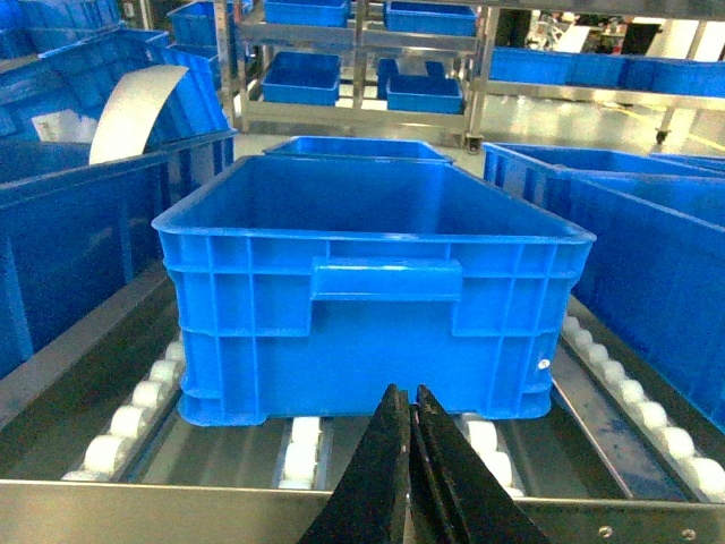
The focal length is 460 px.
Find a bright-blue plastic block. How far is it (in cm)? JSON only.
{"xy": [331, 286], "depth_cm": 30.4}
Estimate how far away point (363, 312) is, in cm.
33.2
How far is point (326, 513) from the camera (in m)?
0.066
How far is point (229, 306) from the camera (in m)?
0.319
